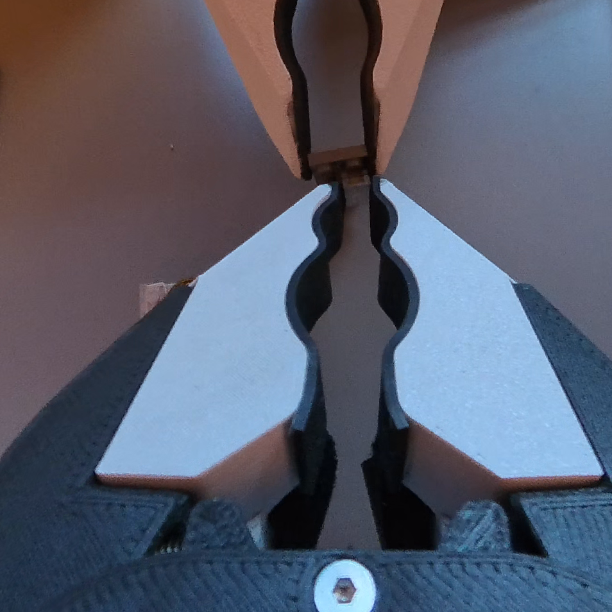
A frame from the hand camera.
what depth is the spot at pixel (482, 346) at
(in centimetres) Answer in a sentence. Looking through the camera, the spot at pixel (482, 346) is about 8.1 cm away.
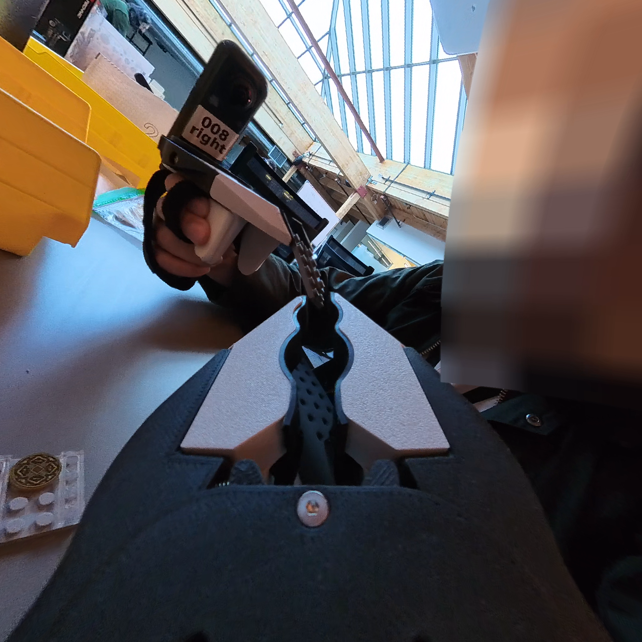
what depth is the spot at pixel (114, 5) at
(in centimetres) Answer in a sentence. Looking through the camera, the spot at pixel (114, 5) is about 339.1 cm away.
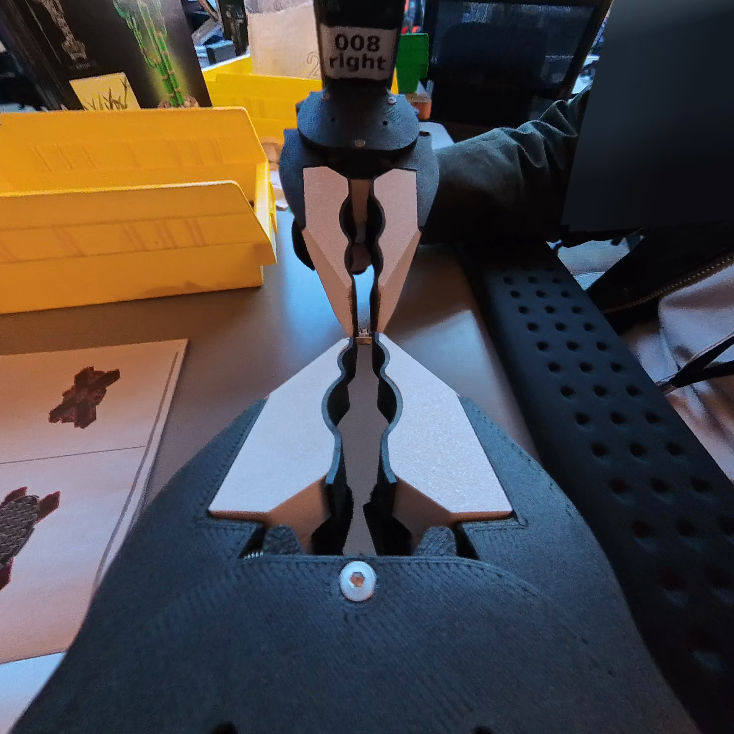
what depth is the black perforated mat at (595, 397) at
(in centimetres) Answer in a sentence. Looking through the camera, the black perforated mat at (595, 397) is about 21.1 cm away.
